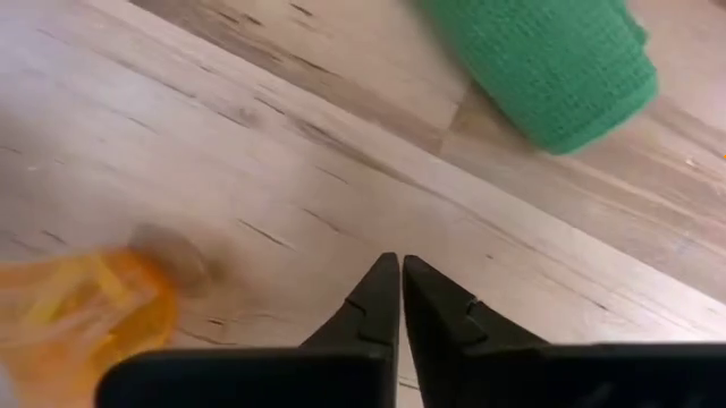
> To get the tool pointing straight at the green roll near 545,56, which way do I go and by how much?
Right: 3.5 centimeters and up: 5.8 centimeters.
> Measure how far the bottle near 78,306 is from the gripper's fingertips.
8.8 centimeters.
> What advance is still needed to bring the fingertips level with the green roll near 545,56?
0.6 centimeters.
